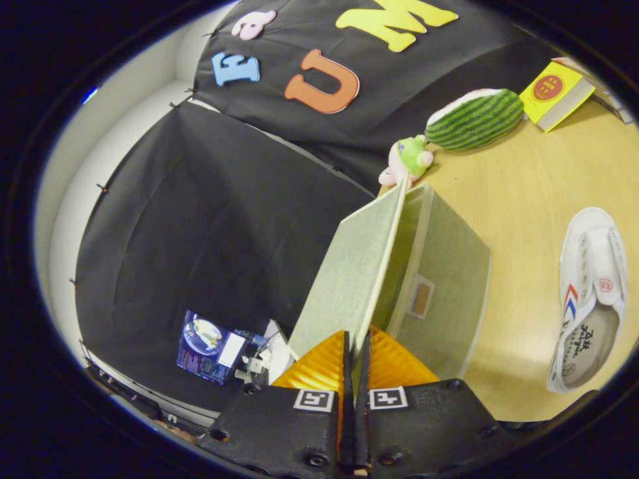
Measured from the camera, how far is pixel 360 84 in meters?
0.558

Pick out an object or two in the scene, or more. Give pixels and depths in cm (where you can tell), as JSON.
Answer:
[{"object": "watermelon toy", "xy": [474, 118], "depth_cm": 29.4}, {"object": "green storage box", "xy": [444, 279], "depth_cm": 18.0}, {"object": "wooden table", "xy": [537, 179]}]

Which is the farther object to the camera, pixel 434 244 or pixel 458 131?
pixel 458 131

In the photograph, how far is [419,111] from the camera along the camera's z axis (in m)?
0.565

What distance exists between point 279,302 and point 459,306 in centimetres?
96.8

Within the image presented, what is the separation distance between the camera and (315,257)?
1055 millimetres

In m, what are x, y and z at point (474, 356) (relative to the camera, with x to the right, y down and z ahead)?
(0.193, 0.179, 0.180)

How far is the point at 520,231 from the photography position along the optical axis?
0.213m

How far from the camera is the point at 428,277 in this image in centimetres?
16.8

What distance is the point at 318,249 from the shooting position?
105.6 cm

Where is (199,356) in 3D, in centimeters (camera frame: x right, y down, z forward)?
(-63.1, 64.7, 77.5)

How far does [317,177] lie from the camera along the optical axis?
1028 mm

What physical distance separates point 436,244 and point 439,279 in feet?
0.129

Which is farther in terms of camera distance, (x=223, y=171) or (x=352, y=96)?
(x=223, y=171)

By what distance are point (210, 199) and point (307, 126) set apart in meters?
0.594

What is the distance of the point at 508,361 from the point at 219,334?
3.342 ft

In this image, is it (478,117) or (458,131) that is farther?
(458,131)

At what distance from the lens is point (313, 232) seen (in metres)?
1.044
